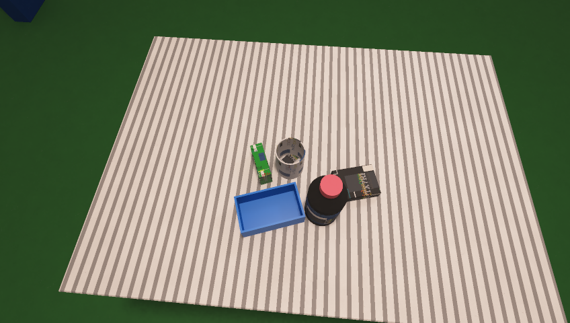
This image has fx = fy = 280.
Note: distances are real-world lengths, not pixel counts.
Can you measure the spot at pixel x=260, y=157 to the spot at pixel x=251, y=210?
9.2 centimeters
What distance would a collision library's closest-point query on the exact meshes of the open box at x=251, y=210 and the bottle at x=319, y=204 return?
0.5 centimeters
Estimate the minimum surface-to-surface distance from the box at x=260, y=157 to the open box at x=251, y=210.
2.2 centimeters
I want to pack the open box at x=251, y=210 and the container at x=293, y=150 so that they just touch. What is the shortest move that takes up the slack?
1.9 centimeters
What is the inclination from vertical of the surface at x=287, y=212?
90°
